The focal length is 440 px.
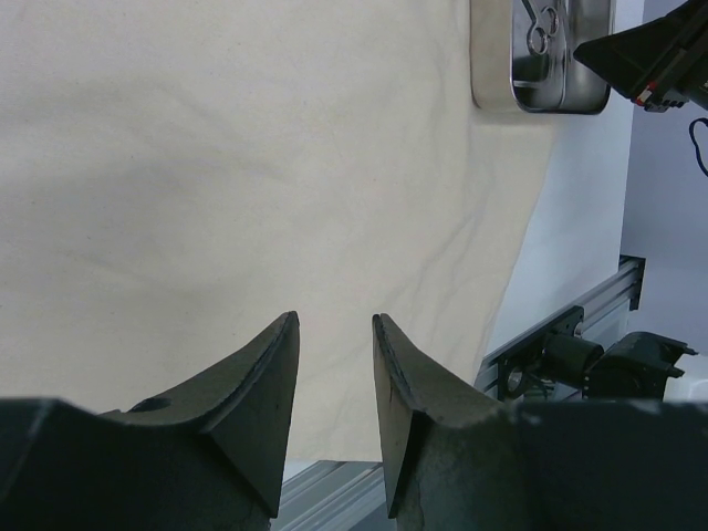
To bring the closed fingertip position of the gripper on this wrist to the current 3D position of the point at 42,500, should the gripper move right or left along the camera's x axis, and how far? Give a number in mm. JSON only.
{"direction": "left", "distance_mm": 17}

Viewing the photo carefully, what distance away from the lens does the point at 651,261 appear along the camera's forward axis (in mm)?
722

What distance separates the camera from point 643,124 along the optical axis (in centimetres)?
67.6

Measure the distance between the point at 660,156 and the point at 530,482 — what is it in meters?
0.816

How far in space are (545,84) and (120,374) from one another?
45.9cm

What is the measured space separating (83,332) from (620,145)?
67.2 centimetres

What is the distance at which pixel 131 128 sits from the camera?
22.2 cm

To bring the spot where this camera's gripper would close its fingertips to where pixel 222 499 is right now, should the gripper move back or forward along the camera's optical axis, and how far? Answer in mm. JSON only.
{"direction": "back", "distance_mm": 85}

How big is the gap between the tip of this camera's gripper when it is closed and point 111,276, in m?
0.147

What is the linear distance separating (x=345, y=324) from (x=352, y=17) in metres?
0.219

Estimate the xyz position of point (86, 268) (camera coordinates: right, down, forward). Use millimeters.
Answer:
(-136, -1, 222)

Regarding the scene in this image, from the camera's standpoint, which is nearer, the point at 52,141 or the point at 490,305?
the point at 52,141

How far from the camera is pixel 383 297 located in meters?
0.360

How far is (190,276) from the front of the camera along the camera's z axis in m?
0.256

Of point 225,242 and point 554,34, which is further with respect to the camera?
point 554,34

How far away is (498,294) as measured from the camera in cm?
46.9

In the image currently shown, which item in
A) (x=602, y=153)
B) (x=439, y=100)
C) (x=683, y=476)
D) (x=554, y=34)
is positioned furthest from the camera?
(x=602, y=153)

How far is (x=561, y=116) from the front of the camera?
48.8cm

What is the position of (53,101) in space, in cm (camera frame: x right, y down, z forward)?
(-13.9, -7.9, 20.0)

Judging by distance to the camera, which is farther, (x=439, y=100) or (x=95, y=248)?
(x=439, y=100)

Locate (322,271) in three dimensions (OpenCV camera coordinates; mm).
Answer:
(-21, 1, 316)

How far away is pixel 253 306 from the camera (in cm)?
28.7

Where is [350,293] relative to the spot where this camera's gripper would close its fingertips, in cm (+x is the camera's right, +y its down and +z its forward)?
(0.4, 0.1, 18.7)

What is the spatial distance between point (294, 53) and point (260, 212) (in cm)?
10.2

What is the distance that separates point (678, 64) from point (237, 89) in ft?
1.162

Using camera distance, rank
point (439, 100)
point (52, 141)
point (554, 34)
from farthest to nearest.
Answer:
point (554, 34) > point (439, 100) > point (52, 141)

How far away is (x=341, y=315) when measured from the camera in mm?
335
